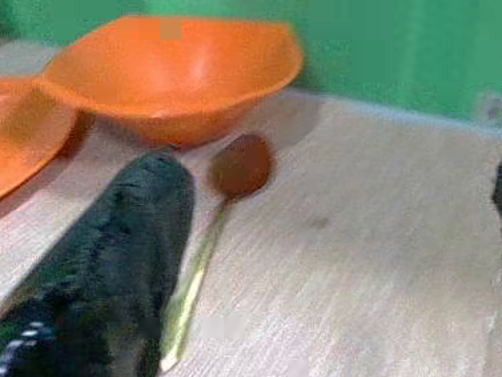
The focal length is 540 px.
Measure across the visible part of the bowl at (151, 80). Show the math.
True span ≈ 16.6 cm
Edge pixels: (40, 75), (282, 87)
Span in pixels = √((282 - 40)² + (87 - 75)²) = 242 px
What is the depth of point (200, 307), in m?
0.281
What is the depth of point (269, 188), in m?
0.374
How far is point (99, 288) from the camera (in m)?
0.065
